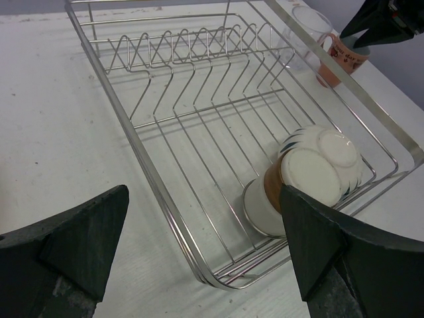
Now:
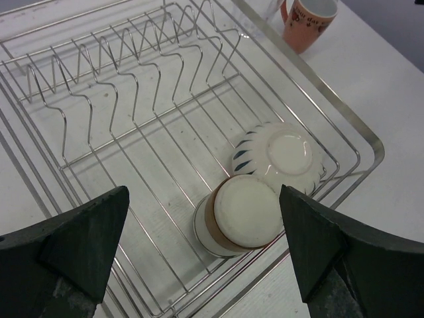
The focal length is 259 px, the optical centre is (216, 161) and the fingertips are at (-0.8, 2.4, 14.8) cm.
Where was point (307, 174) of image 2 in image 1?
[352, 168]
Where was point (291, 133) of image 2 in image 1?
[338, 132]
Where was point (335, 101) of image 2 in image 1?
[379, 113]
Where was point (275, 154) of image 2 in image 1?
[325, 145]
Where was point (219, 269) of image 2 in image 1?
[263, 247]
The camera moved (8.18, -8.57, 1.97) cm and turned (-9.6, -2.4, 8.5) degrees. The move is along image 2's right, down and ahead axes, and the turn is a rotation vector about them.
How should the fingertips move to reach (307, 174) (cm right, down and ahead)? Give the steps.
Match in image 1: (352, 168)
Lens distortion: small
Corrected for the turn = (352, 168) rotated by (9.6, 2.4, -8.5) degrees = (365, 102)
Shift in y = 102 - 174 = -72 px
Pixels from centre = 102 - 161 = -59 px
Depth = (focal length · move down - pixels from centre · move ahead) / shift = (259 · (-8.57) - (-59) · 1.97) / (-72) = (-2219.63 - (-116.23)) / (-72) = -2103.4 / (-72) = 29.2 cm
Right of the camera = (x - centre x) · depth / focal length = (307 - 216) · 29.2 / 259 = 10.3 cm
Down from the camera = (y - centre y) · depth / focal length = (174 - 161) · 29.2 / 259 = 1.5 cm
Offset = (right, down, depth) - fingertips = (10.3, 1.5, 29.2) - (-0.8, 2.4, 14.8) = (11.1, -0.9, 14.4) cm
Between the fingers? no
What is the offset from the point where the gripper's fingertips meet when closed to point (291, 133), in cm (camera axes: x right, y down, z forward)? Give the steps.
Match in image 1: (338, 132)
Lens distortion: small
Corrected for the turn = (338, 132) rotated by (9.6, 2.4, -8.5) degrees = (347, 66)
Shift in y = 66 - 133 = -67 px
Pixels from centre = 66 - 161 = -95 px
Depth = (focal length · move down - pixels from centre · move ahead) / shift = (259 · (-8.57) - (-95) · 1.97) / (-67) = (-2219.63 - (-187.15)) / (-67) = -2032.48 / (-67) = 30.3 cm
Right of the camera = (x - centre x) · depth / focal length = (291 - 216) · 30.3 / 259 = 8.8 cm
Down from the camera = (y - centre y) · depth / focal length = (133 - 161) · 30.3 / 259 = -3.3 cm
Offset = (right, down, depth) - fingertips = (8.8, -3.3, 30.3) - (-0.8, 2.4, 14.8) = (9.6, -5.7, 15.5) cm
Between the fingers? no
